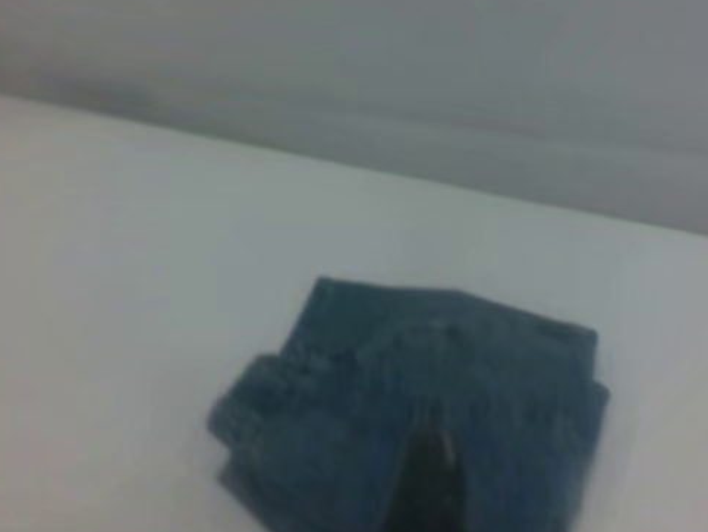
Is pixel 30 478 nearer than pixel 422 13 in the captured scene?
Yes

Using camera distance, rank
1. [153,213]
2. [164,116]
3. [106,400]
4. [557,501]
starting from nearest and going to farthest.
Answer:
[557,501] < [106,400] < [153,213] < [164,116]

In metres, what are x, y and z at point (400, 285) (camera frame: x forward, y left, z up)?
(0.828, -0.044, -0.018)

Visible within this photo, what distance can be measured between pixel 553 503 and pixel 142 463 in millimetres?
312

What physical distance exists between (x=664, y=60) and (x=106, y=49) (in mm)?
656

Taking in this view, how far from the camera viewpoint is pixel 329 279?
820mm

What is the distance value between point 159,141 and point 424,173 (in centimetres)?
31.0

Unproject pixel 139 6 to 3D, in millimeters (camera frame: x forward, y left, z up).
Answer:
(1030, 247, 300)

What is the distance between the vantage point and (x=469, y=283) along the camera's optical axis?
0.822m

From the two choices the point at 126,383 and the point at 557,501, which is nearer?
the point at 557,501

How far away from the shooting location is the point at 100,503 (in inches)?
26.71

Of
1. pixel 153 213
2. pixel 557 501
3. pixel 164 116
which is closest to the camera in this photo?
pixel 557 501

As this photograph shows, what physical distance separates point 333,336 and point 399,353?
7.2 cm

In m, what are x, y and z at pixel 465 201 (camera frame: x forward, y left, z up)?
(0.911, -0.114, 0.066)

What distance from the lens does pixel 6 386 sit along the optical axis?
76.5 centimetres

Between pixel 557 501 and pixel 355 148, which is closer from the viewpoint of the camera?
pixel 557 501

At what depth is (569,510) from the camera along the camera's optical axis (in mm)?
610

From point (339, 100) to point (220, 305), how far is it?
0.308 meters

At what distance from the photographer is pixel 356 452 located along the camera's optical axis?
0.631 meters

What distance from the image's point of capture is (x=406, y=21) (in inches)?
35.49

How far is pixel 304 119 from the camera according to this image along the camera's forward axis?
1044mm

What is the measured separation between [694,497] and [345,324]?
30.1 cm

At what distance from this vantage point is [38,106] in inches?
43.87
